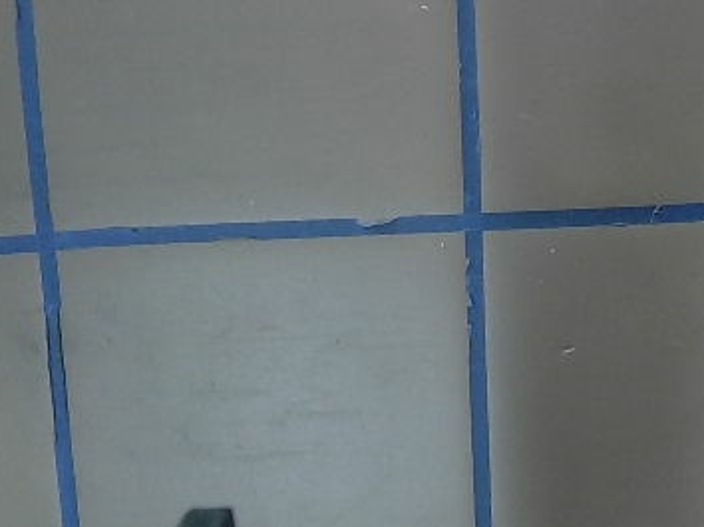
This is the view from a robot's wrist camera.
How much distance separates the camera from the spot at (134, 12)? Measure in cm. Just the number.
51.8

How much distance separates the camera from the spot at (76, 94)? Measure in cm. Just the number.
52.6

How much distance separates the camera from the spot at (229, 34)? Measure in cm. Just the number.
51.2

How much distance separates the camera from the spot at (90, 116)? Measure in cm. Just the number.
52.6

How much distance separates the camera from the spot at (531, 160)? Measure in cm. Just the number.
49.7

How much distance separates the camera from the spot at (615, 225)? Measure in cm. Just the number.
49.3

